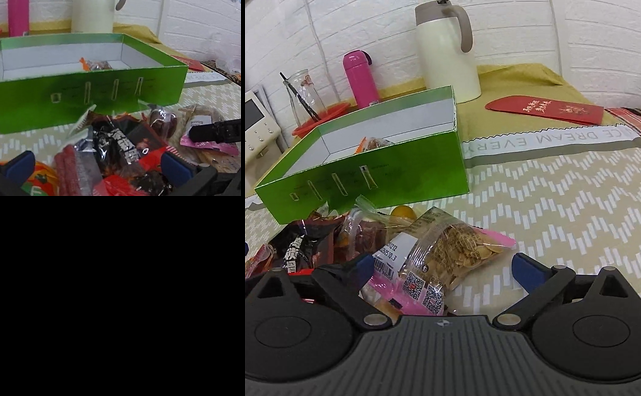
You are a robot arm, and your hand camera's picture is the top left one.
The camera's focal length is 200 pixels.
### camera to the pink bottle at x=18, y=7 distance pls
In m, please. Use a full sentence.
In camera coordinates, the pink bottle at x=18, y=7 has a depth of 0.442 m.

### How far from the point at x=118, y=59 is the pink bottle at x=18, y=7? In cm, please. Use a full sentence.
The real-world distance between the pink bottle at x=18, y=7 and the point at x=118, y=59 is approximately 30.7 cm.

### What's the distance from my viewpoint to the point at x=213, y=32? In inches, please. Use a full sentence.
The z-distance from the camera to the point at x=213, y=32 is 37.0 in.

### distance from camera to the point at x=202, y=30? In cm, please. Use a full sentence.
From where the picture was taken, the point at x=202, y=30 is about 89.6 cm away.

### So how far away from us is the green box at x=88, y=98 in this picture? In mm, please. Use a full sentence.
The green box at x=88, y=98 sits 232 mm from the camera.

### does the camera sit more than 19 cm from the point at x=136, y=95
yes

